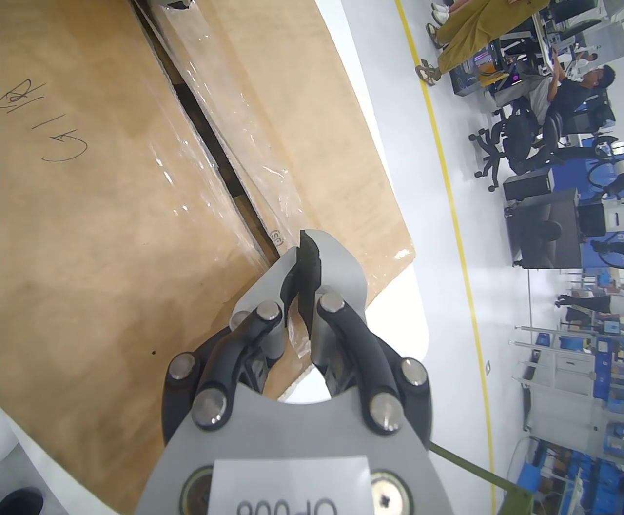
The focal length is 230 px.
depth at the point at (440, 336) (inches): 70.3
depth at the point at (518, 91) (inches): 93.7
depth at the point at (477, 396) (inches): 87.0
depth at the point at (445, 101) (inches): 80.0
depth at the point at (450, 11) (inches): 78.7
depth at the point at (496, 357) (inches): 98.2
